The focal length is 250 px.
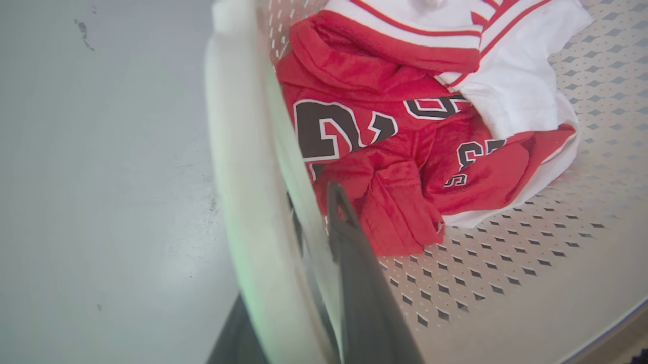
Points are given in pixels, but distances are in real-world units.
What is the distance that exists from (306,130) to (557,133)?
0.204 m

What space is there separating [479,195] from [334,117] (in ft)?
0.451

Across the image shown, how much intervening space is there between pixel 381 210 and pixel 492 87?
0.412 ft

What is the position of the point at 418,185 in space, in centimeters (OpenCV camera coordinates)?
(8.0, 1.0, 20.9)

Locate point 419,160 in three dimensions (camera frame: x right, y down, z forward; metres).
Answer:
(0.083, -0.011, 0.214)

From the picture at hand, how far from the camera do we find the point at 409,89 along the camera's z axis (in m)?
0.192

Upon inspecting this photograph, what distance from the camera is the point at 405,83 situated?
0.627 feet

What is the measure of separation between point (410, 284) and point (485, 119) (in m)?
0.135

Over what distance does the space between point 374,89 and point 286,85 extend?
0.069m

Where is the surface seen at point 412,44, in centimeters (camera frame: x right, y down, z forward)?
(6.1, -8.9, 17.1)

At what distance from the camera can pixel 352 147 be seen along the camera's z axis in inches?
7.88

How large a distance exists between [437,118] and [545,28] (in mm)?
102

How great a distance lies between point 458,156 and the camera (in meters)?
0.197

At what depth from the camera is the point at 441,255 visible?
0.195m

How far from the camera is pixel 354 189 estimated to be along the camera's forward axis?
207mm

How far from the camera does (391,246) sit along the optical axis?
0.665ft

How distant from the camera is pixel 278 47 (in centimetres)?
18.6

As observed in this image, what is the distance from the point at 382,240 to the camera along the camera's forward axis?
0.664ft
